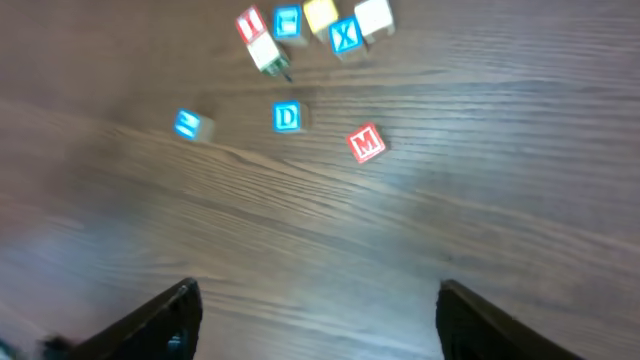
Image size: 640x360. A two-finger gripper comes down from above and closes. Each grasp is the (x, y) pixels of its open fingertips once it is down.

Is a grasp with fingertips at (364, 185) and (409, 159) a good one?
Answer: No

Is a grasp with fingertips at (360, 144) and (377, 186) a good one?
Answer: No

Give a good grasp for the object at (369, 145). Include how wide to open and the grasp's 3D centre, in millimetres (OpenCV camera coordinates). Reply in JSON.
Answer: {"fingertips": [[348, 157], [392, 130]], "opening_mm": 52, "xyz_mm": [54, -35, 334]}

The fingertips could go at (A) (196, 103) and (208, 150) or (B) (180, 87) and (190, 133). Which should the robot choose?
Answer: A

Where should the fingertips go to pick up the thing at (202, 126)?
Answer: [[176, 140], [226, 111]]

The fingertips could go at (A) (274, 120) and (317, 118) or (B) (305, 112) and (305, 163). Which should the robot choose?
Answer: A

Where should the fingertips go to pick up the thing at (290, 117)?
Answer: [[291, 86], [299, 152]]

